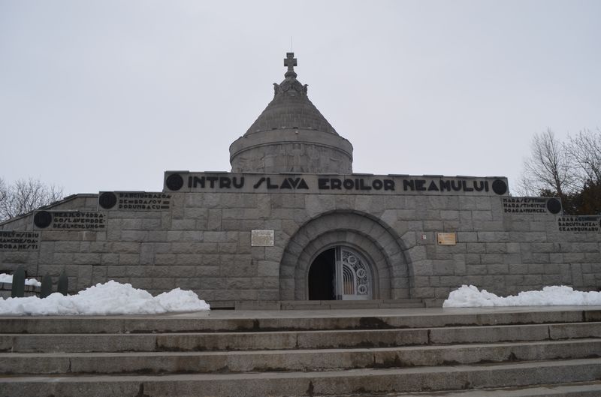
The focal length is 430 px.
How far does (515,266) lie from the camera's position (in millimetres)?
13906

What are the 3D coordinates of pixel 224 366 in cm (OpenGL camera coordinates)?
(-102, -226, -575)

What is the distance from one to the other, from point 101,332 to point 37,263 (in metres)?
7.39

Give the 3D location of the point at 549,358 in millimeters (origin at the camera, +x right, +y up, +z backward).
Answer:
(3672, -2359, -6320)

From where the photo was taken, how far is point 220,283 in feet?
41.8

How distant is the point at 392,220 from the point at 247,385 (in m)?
9.39

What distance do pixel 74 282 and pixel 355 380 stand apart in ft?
33.1

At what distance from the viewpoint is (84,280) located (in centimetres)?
1244

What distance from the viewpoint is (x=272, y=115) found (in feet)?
61.7

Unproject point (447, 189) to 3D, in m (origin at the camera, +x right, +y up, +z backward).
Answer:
(4.87, 0.30, -14.20)

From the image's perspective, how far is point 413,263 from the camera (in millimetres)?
13508

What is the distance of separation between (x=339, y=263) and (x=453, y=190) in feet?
14.6

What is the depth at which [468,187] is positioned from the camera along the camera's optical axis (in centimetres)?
1431

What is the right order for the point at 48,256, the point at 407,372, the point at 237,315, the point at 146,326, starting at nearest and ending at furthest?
1. the point at 407,372
2. the point at 146,326
3. the point at 237,315
4. the point at 48,256

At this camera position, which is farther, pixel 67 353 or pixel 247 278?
pixel 247 278

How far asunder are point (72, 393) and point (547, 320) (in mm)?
7403

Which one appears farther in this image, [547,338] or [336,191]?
[336,191]

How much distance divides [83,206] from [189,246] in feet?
13.2

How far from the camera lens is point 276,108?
19.1 m

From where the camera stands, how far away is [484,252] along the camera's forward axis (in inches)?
546

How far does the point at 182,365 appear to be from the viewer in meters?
5.72

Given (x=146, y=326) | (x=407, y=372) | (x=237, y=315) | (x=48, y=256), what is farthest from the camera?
(x=48, y=256)

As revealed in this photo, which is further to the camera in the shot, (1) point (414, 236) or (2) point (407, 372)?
(1) point (414, 236)
